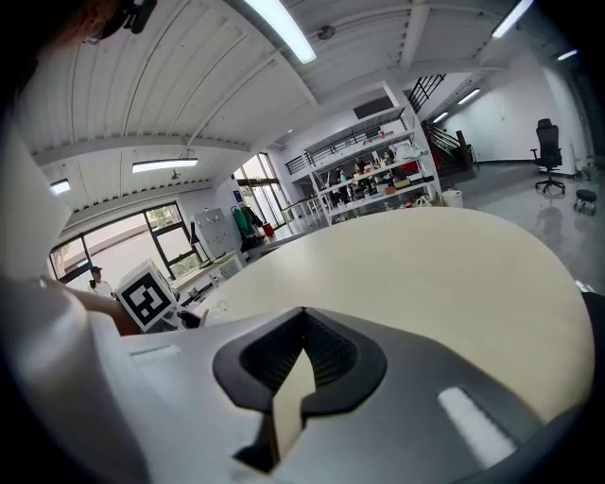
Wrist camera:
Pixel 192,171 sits 8.7 ft from the camera.
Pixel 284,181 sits 18.8 ft from the camera.
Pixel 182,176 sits 8.5 ft from the camera.
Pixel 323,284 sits 1.1 ft from the camera.
